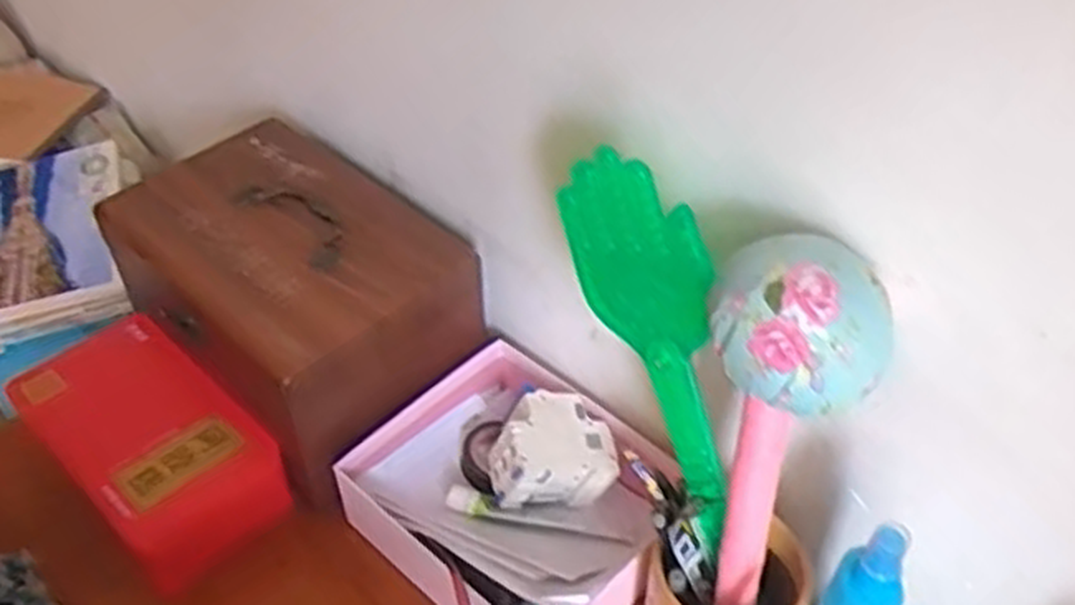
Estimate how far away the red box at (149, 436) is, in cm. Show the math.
Endpoints: (77, 344), (239, 542)
Real size: about 19.0 cm
Size in the image = sqrt((239 - 77)^2 + (542 - 344)^2) = 256 px
Focal length: about 980 px
Depth = focal length * real size / size in the image = 980 * 19.0 / 256 = 72.7 cm
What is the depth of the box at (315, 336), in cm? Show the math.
Endpoints: (97, 220), (338, 501)
Real size: about 28.5 cm
Size in the image = sqrt((338 - 97)^2 + (501 - 220)^2) = 370 px
Depth = focal length * real size / size in the image = 980 * 28.5 / 370 = 75.5 cm
